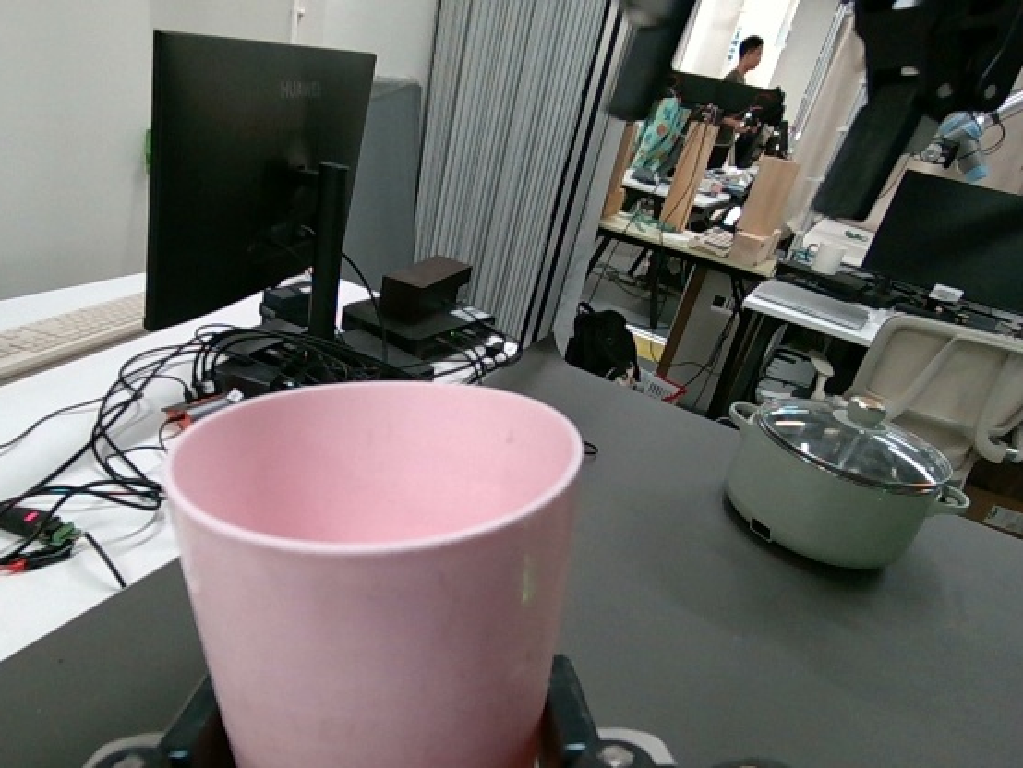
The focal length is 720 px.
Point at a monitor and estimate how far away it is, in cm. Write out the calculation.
Position in the image: (253, 185)
Endpoints: (255, 293), (265, 44)
Apparent size = sqrt((265 - 255)^2 + (293 - 44)^2) = 249 px
Real size: about 30.7 cm
Distance = focal length * real size / apparent size = 720 * 30.7 / 249 = 88.8 cm
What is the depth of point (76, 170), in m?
2.266
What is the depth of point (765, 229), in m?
2.421
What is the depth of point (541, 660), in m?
0.117
